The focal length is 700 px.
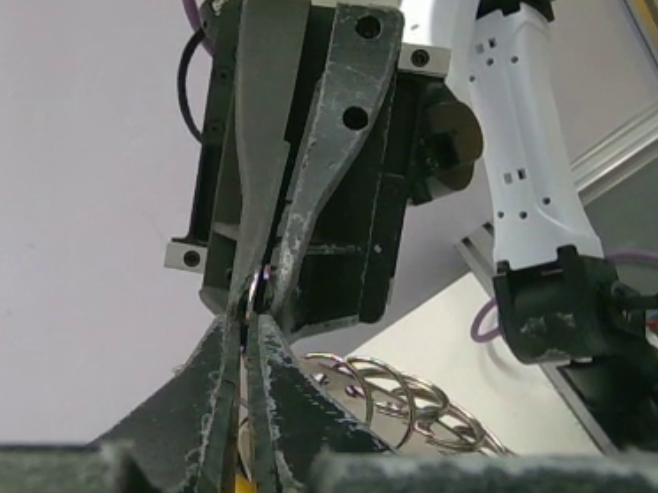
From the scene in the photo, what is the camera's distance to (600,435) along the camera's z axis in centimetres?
55.6

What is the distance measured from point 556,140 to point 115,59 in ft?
1.337

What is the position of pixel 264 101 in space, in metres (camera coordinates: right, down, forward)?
(-0.019, -0.043, 0.206)

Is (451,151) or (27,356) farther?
(27,356)

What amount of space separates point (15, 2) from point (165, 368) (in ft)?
1.487

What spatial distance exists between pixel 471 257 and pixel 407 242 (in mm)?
76

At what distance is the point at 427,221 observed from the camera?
0.837 metres

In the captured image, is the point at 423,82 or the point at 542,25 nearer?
the point at 423,82

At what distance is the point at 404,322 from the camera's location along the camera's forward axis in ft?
2.608

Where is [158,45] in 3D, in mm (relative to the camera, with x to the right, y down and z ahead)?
(-165, -195, 656)

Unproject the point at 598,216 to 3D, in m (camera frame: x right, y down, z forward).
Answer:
(0.285, -0.032, 0.775)

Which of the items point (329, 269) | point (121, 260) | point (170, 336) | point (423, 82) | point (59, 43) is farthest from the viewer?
point (170, 336)

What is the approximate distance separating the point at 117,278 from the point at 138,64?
9.80 inches

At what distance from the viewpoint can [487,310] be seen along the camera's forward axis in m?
0.725

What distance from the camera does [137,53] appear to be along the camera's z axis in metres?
0.657

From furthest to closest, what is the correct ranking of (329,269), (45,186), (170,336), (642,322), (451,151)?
(170,336)
(45,186)
(642,322)
(451,151)
(329,269)

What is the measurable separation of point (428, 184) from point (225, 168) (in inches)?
5.99

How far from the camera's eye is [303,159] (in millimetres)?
193

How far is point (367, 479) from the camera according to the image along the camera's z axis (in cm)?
3.4

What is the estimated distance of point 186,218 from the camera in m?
0.750

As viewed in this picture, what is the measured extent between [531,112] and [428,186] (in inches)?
7.81

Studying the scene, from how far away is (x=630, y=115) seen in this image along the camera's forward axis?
0.808 m

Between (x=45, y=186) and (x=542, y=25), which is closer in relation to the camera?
(x=542, y=25)
